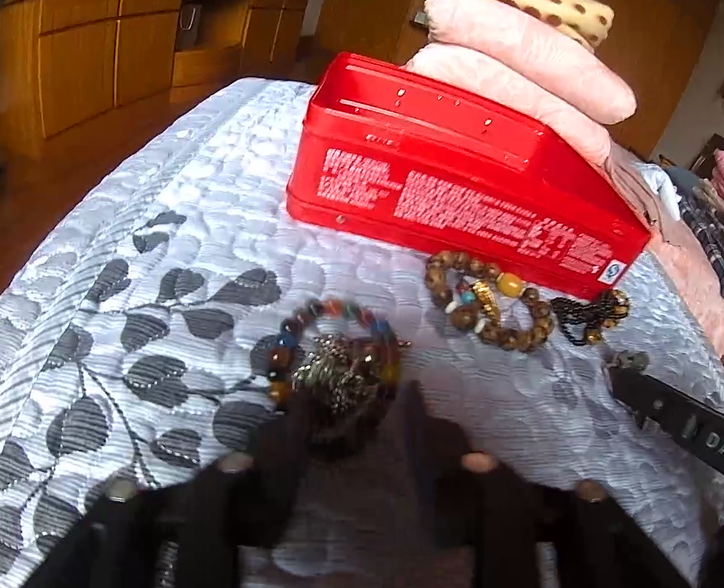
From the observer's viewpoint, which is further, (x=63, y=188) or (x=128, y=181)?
(x=63, y=188)

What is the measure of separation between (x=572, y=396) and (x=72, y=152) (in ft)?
5.34

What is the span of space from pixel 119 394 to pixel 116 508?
6.7 centimetres

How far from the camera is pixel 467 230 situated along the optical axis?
21.2 centimetres

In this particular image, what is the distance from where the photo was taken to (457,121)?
37.5cm

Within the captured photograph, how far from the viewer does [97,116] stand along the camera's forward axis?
1162 mm

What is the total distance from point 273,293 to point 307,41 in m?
4.14

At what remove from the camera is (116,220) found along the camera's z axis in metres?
0.17

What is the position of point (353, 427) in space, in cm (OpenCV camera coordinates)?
(-0.3, 4.7, 12.7)

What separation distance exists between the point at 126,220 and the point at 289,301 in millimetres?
104

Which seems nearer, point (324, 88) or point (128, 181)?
point (128, 181)

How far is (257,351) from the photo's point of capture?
144mm

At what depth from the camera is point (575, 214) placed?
19.9 cm

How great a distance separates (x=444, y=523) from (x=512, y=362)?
0.396 feet

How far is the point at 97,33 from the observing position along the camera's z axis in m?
0.91

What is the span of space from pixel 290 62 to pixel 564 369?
121.46 inches

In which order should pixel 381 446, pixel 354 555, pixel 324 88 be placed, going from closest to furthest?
pixel 354 555 → pixel 381 446 → pixel 324 88

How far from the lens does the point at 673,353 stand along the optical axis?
0.24m

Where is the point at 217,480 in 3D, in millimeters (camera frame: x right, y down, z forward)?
(-30, 38, 67)

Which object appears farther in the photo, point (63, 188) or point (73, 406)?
point (63, 188)

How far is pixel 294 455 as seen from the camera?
7.9cm

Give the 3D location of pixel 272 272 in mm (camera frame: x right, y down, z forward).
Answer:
(-42, -11, 178)

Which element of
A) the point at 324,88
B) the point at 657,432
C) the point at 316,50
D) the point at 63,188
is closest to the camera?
the point at 657,432
